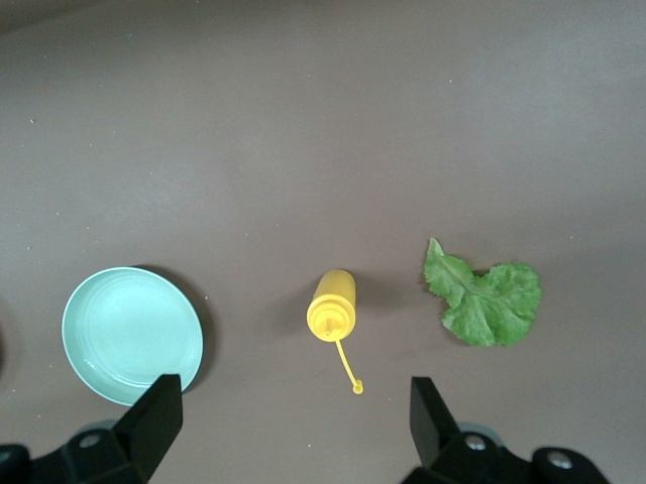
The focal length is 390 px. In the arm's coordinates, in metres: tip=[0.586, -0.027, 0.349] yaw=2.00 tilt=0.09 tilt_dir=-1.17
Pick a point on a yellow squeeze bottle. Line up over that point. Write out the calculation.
Yellow squeeze bottle: pixel (330, 313)
Going straight down, the gripper lands at: (339, 258)
Error right in the image ≈ -0.002 m
Error up in the image ≈ -0.029 m
Image right, in the arm's axes = (cos(yaw), sin(yaw)) = (cos(2.00), sin(2.00)) = (-0.416, 0.909)
Image up, in the arm's axes = (-sin(yaw), cos(yaw)) = (-0.909, -0.416)
Move = error right × image right + error up × image up = -0.002 × (-0.416, 0.909) + (-0.029) × (-0.909, -0.416) = (0.027, 0.010) m
Goal = tip + move = (0.586, -0.027) + (0.027, 0.010) = (0.613, -0.017) m
Distance to move = √(0.027² + 0.010²) = 0.029 m
Lined up to begin with (within 0.02 m)? 0.029 ≥ 0.02, so no
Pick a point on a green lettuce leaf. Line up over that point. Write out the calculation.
Green lettuce leaf: pixel (492, 307)
Going straight down, the gripper lands at: (339, 258)
Error right in the image ≈ 0.194 m
Error up in the image ≈ -0.060 m
Image right, in the arm's axes = (cos(yaw), sin(yaw)) = (cos(2.00), sin(2.00)) = (-0.416, 0.909)
Image up, in the arm's axes = (-sin(yaw), cos(yaw)) = (-0.909, -0.416)
Move = error right × image right + error up × image up = 0.194 × (-0.416, 0.909) + (-0.060) × (-0.909, -0.416) = (-0.026, 0.201) m
Goal = tip + move = (0.586, -0.027) + (-0.026, 0.201) = (0.560, 0.174) m
Distance to move = √((-0.026)² + 0.201²) = 0.203 m
Lined up to begin with (within 0.02 m)? 0.203 ≥ 0.02, so no
